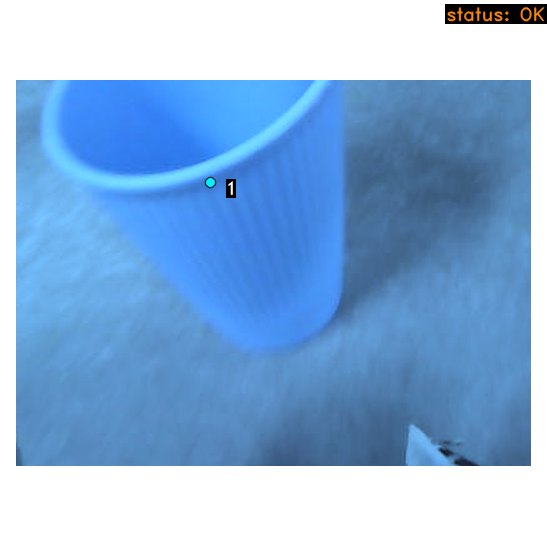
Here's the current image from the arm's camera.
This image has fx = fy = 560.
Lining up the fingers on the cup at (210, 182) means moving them 0.2 centimeters to the left and 6.0 centimeters up.
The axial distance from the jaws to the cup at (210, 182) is 2.0 centimeters.
